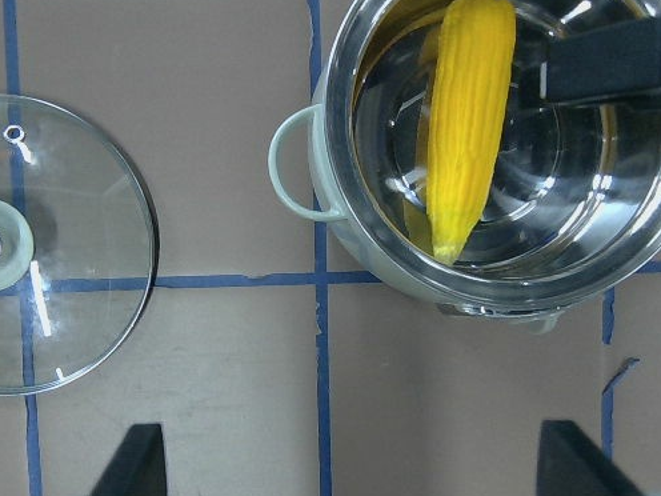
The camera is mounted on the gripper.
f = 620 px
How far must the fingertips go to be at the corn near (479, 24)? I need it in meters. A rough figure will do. 0.34
